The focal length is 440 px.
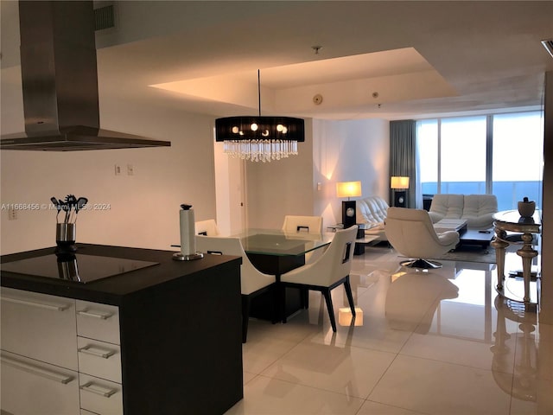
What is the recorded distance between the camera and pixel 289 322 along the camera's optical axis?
423cm

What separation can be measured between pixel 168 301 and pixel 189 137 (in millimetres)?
4198

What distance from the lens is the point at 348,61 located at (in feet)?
16.4

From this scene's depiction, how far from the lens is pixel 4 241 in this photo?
4.05 m

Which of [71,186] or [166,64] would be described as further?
[71,186]

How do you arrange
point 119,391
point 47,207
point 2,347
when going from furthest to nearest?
point 47,207 > point 2,347 > point 119,391

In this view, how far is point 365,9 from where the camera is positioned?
7.75 ft

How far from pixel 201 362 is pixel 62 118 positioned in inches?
67.1

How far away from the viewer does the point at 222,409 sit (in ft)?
8.71

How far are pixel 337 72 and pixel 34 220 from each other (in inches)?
149

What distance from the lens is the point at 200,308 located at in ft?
8.09

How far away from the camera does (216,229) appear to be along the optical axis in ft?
16.7

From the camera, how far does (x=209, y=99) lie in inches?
202

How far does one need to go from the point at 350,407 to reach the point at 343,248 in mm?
1553

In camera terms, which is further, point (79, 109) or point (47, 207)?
point (47, 207)

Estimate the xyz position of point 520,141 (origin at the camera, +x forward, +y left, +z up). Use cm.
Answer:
(982, -539, 146)

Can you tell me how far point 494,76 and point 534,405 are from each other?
286 cm

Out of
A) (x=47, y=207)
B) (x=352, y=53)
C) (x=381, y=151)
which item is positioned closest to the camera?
(x=352, y=53)

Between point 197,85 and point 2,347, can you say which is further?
point 197,85

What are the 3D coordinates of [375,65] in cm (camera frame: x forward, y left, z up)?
(516, -115, 165)

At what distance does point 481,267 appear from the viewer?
631 cm

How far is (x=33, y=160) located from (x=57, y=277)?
7.87ft

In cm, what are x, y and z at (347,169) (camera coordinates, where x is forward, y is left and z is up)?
(866, -139, 73)
